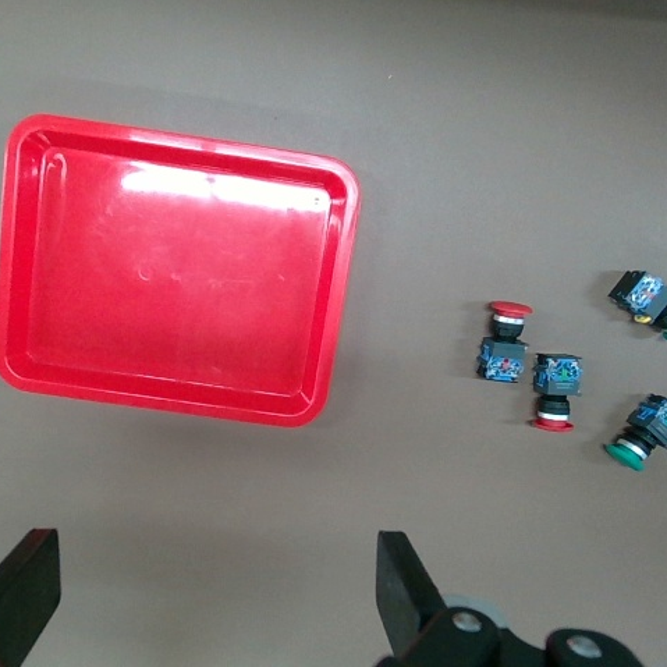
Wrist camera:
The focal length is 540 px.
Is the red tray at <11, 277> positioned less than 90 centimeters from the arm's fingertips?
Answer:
Yes
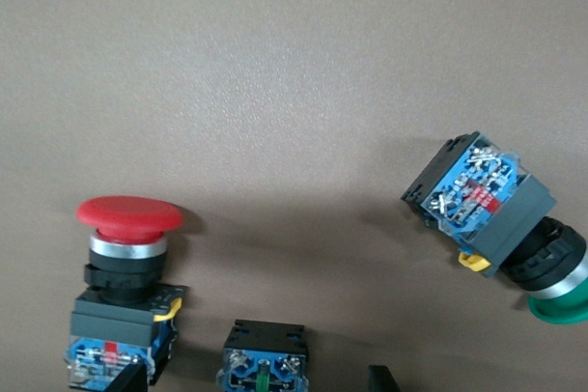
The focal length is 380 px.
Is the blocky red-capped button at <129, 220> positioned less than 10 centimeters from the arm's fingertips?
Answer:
Yes
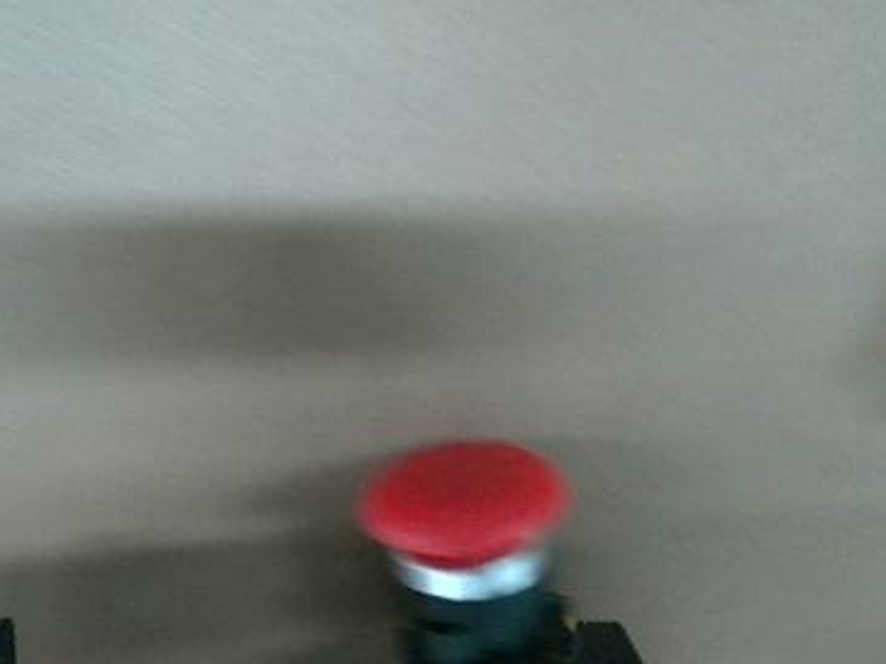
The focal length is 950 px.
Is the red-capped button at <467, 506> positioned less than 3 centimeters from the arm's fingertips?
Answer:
No
